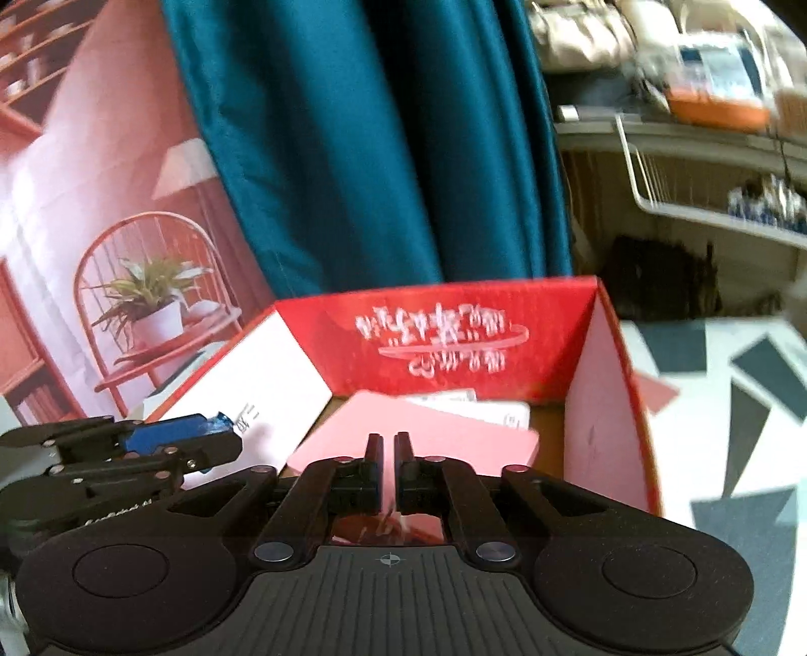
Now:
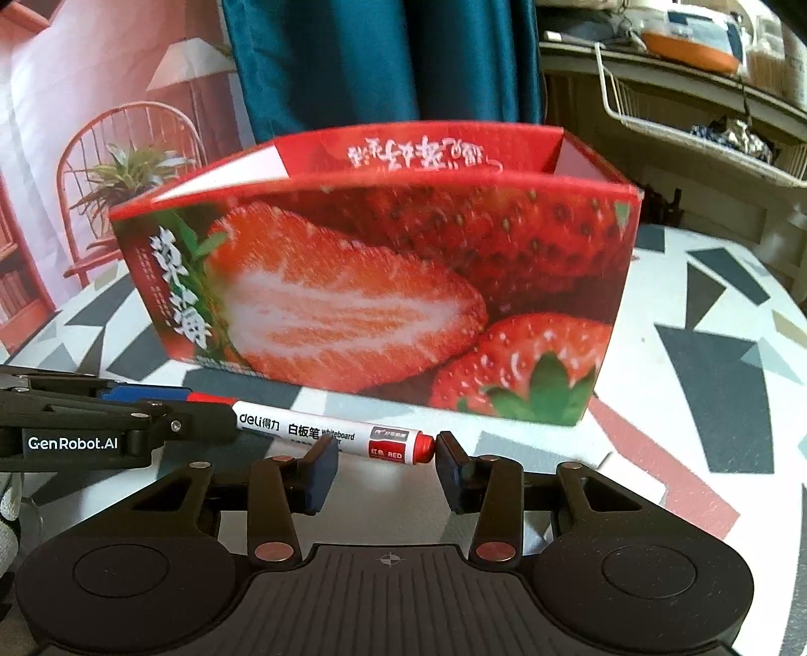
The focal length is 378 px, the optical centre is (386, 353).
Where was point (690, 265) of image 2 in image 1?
[733, 386]
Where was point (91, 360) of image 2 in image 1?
hidden
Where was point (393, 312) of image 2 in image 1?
hidden
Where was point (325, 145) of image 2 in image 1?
[330, 314]
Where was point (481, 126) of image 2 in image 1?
[502, 289]
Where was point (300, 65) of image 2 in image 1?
[296, 192]
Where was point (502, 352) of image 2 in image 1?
hidden
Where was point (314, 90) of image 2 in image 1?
[315, 220]
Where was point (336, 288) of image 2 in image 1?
hidden
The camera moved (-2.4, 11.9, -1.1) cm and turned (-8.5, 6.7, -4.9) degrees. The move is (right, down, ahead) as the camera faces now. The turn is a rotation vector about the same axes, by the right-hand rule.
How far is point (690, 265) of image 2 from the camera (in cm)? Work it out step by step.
Match in image 1: (733, 386)
Lens distortion: too large to triangulate
Estimated depth ≈ 31.5 cm
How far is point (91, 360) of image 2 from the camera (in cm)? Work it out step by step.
Match in image 1: hidden, so can't triangulate
Estimated depth ≈ 28.9 cm
